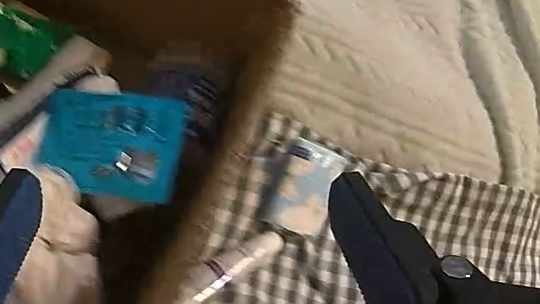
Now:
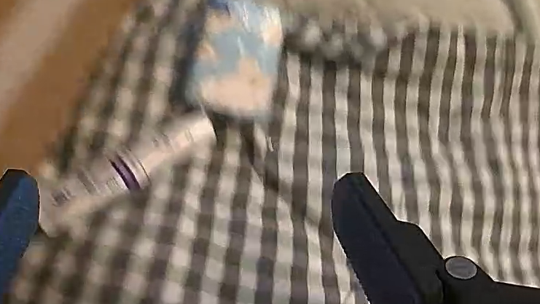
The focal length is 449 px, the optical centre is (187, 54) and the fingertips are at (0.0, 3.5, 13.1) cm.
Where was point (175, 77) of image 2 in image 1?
[259, 202]
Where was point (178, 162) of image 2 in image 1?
[255, 267]
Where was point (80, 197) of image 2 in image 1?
[190, 295]
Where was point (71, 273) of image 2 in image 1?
out of view
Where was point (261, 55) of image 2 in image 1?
[325, 192]
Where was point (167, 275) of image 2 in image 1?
out of view
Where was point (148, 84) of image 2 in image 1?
[239, 207]
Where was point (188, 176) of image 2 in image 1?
[259, 276]
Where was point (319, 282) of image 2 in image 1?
out of view
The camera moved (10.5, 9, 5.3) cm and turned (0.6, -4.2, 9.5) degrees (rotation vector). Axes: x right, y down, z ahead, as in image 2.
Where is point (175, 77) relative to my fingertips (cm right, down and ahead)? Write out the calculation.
Same point in image 1: (259, 202)
Lens distortion: small
With the camera's turn undone = (259, 202) rotated by (-0.6, 4.2, -9.5) degrees = (318, 193)
Disparity in x = 318 - 175 = 143 px
Pixels from centre = 318 - 187 = 131 px
Depth = (focal length * move right - pixels from centre * move ahead) / disparity = (449 * 10.5 - 131 * 5.3) / 143 = (4714.5 - 694.3) / 143 = 4020.2 / 143 = 28.1 cm
Right of the camera = (x - centre x) * depth / focal length = (175 - 187) * 28.1 / 449 = -0.8 cm
Down from the camera = (y - centre y) * depth / focal length = (77 - 54) * 28.1 / 449 = 1.4 cm
Offset = (right, down, depth) - fingertips = (-0.8, 1.4, 28.1) - (0.0, 3.5, 13.1) = (-0.8, -2.1, 15.0) cm
Would the fingertips close on that exact spot? no
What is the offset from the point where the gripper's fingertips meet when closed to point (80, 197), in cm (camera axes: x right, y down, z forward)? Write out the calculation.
Same point in image 1: (190, 295)
Lens distortion: large, but it mostly cancels out here
With the camera's turn undone = (190, 295) rotated by (-0.6, 4.2, -9.5) degrees = (264, 296)
Disparity in x = 264 - 80 = 184 px
Pixels from centre = 264 - 187 = 77 px
Depth = (focal length * move right - pixels from centre * move ahead) / disparity = (449 * 10.5 - 77 * 5.3) / 184 = (4714.5 - 408.1) / 184 = 4306.4 / 184 = 23.4 cm
Right of the camera: about -5.9 cm
Down from the camera: about 7.8 cm
Offset = (right, down, depth) - fingertips = (-5.9, 7.8, 23.4) - (0.0, 3.5, 13.1) = (-5.9, 4.3, 10.3) cm
Would the fingertips close on that exact spot? no
